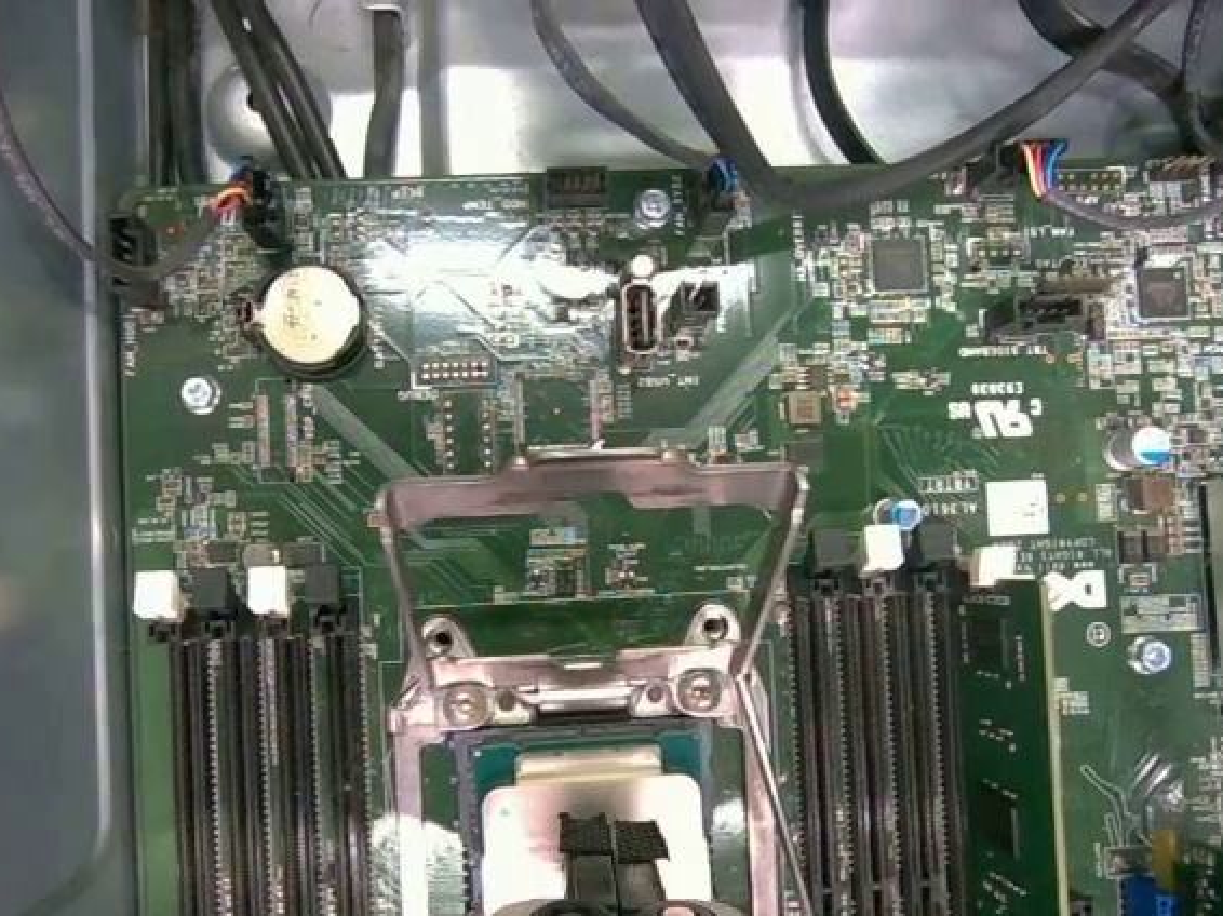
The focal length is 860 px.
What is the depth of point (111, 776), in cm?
16.6
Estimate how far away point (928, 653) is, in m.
0.175
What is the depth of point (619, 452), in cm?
17.5
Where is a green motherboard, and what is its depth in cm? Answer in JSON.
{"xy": [677, 383], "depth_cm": 18.0}
